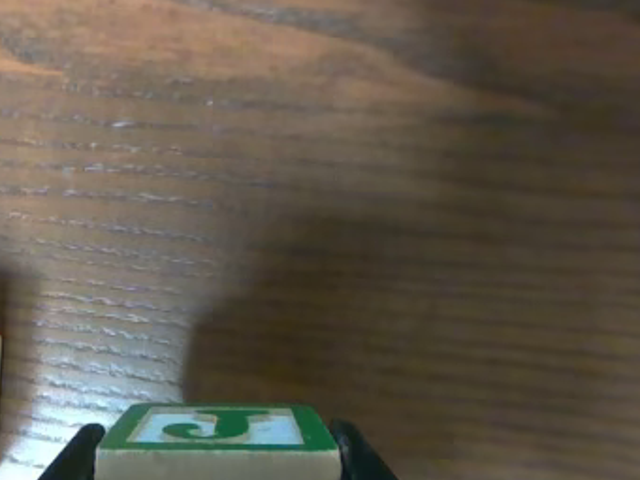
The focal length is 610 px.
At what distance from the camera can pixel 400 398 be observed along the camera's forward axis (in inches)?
4.90

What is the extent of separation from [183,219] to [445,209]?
53mm

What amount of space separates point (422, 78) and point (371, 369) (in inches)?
2.37

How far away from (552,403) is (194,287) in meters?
0.073

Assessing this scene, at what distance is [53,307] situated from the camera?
122 millimetres

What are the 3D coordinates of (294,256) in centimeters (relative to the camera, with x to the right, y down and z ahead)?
(-0.6, 0.3, 12.6)

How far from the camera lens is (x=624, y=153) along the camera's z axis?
0.433ft

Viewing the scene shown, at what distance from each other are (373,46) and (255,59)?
0.97 inches

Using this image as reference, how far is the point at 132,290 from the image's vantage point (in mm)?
123

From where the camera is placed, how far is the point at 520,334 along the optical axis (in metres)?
0.127

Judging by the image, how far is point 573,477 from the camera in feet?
0.410

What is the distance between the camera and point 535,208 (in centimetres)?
13.0

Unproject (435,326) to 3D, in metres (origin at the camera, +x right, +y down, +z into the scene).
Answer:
(0.022, 0.017, 0.126)

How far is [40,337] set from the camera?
121 millimetres

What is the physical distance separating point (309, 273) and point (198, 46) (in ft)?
0.177

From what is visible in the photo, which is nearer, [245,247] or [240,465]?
[240,465]

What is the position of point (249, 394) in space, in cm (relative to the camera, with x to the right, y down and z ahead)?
(-1.5, 3.1, 12.3)

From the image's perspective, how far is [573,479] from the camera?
125 mm

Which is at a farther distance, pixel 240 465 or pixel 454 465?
pixel 454 465

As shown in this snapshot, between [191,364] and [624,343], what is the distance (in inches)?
3.30

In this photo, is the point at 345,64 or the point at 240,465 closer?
the point at 240,465
